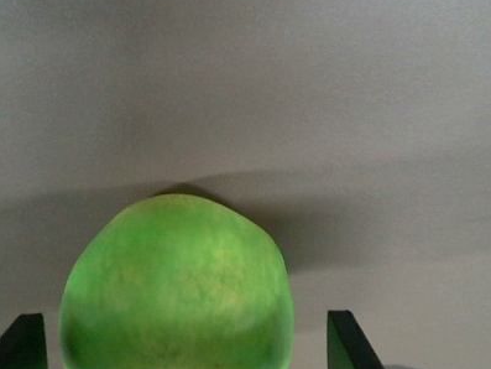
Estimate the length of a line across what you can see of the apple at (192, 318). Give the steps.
True size ≈ 7.3 cm
Edges: (59, 318), (292, 318)
Apparent size = 292 − 59 = 233 px
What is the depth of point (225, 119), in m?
0.174
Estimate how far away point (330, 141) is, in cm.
17.7
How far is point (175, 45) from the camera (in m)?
0.164
